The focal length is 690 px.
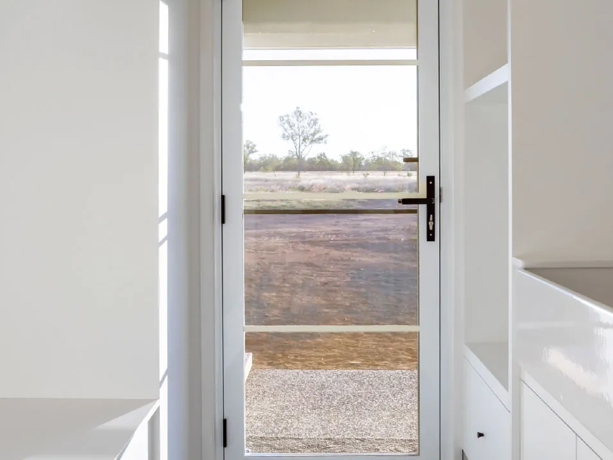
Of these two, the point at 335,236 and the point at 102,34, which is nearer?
the point at 102,34

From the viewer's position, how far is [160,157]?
6.75 ft

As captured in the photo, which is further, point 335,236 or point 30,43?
point 335,236

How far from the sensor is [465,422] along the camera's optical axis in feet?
8.43

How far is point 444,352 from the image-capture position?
2.64 meters

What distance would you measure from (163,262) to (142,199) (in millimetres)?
204

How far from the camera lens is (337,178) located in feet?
8.82

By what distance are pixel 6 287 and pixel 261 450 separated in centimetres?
117

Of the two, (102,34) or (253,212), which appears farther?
(253,212)

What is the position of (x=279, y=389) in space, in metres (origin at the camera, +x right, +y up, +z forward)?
(-0.10, -0.62, 2.70)

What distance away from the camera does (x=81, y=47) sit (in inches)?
80.2

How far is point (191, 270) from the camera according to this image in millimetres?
2575

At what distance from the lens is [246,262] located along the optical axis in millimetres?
2683

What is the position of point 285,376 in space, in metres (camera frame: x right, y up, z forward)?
(-0.08, -0.57, 2.70)

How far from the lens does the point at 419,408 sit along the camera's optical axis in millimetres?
2677

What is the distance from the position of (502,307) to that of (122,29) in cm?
164

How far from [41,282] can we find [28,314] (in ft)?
0.33

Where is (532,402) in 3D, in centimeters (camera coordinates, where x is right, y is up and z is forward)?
(60, -46, 181)

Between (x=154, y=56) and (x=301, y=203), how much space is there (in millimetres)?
886

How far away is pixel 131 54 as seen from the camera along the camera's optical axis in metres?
2.03

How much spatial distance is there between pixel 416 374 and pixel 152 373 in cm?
109
